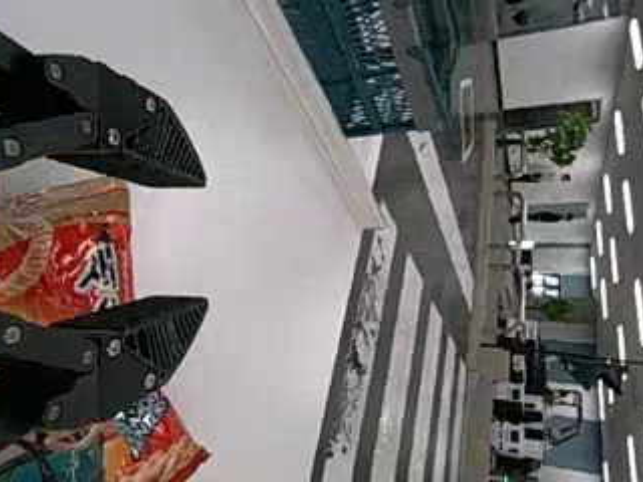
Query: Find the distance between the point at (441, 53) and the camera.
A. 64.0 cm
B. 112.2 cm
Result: A.
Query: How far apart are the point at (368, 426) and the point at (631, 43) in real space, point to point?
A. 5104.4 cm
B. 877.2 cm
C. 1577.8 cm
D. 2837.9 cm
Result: B.
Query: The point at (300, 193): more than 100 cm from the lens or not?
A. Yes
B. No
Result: B.
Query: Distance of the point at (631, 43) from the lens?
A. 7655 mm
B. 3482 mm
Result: A.
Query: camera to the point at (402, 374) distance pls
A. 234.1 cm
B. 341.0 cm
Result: B.
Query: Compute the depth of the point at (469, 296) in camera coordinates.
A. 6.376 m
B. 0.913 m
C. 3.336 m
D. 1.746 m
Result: A.
